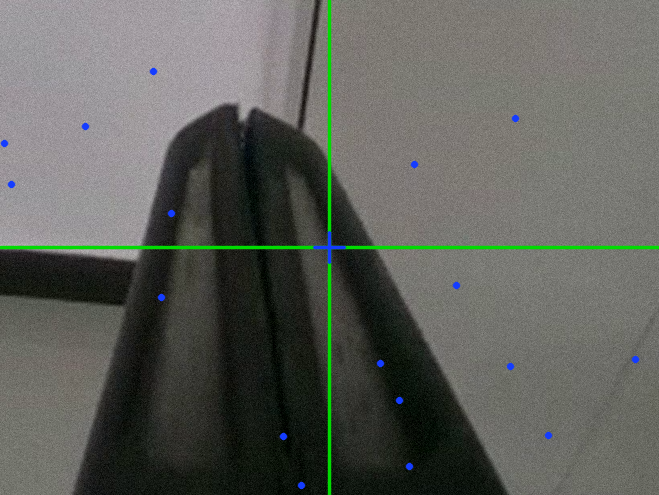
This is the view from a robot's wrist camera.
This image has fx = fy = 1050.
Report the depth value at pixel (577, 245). About 59.0 centimetres.
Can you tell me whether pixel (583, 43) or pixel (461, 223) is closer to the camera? Should be pixel (583, 43).
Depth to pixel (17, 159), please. 84.9 centimetres, roughly.
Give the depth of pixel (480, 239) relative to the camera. It's about 58.1 centimetres away.
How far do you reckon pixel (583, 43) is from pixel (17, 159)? About 51.9 centimetres, straight-line.
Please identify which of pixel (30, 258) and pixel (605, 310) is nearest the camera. Pixel (605, 310) sits closer.
